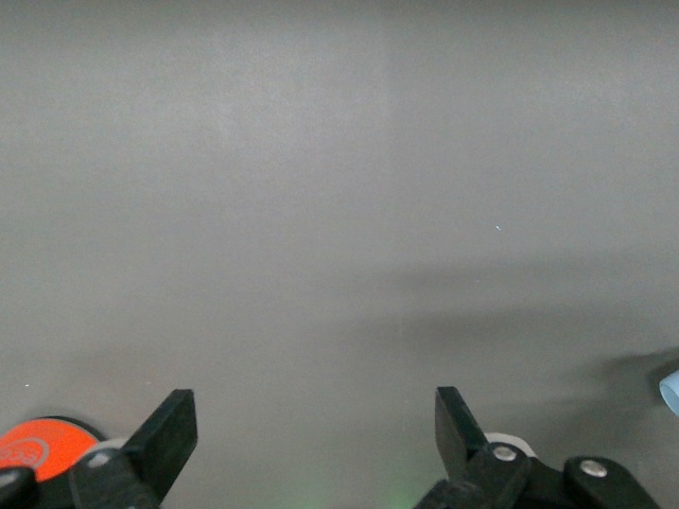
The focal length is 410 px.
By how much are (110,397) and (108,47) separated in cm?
48.5

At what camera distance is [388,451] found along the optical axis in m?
0.62

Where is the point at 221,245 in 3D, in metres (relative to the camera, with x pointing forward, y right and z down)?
(0.559, -0.165, -0.018)

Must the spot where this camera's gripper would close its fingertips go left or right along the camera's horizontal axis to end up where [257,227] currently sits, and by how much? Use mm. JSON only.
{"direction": "left", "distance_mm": 105}

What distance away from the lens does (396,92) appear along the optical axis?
51.5cm

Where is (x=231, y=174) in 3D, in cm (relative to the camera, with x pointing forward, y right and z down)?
(53.9, -14.6, -11.1)

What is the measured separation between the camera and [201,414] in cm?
61.2

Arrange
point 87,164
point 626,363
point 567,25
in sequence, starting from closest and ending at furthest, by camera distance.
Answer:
point 567,25
point 87,164
point 626,363

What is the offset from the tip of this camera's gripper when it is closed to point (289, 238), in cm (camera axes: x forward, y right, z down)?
(39.1, -6.2, -9.1)

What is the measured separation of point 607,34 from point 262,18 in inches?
16.59

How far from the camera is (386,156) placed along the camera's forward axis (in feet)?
1.74

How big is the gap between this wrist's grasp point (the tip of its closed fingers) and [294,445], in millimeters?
510

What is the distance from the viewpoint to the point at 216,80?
1.691 feet

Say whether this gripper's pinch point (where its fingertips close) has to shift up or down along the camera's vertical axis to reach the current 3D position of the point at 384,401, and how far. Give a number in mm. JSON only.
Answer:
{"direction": "down", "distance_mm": 146}

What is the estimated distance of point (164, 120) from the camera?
526 mm

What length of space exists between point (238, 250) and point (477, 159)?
0.34 metres

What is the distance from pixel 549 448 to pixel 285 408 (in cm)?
39.9

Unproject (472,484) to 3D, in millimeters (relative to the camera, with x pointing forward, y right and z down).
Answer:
(92, 29, 51)

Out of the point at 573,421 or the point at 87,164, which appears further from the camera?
the point at 573,421

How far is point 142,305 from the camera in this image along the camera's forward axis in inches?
22.78

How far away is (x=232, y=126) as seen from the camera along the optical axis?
20.74 inches

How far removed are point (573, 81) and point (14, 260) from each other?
2.563ft

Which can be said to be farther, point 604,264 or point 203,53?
point 604,264

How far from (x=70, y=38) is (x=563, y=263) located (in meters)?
0.70

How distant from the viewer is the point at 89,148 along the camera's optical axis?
535 mm

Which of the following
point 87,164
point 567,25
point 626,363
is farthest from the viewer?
point 626,363
